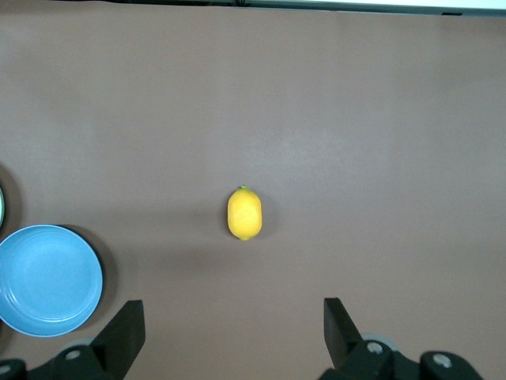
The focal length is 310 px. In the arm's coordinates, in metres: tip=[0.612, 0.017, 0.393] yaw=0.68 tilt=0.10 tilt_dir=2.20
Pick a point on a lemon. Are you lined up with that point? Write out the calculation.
Lemon: at (244, 213)
Where the gripper would land: (245, 224)
Gap right in the image ≈ -0.001 m
Gap up in the image ≈ 0.018 m
Image right, in the arm's axes = (cos(yaw), sin(yaw)) = (cos(0.68), sin(0.68)) = (0.778, 0.629)
Image up, in the arm's axes = (-sin(yaw), cos(yaw)) = (-0.629, 0.778)
Move = gap right * image right + gap up * image up = -0.001 * (0.778, 0.629) + 0.018 * (-0.629, 0.778) = (-0.012, 0.013) m
New position = tip + move = (0.612, 0.017) + (-0.012, 0.013) = (0.600, 0.030) m
Distance to move = sqrt((-0.012)^2 + 0.013^2) = 0.018 m
Lined up (within 0.02 m)? 0.018 < 0.02, so yes
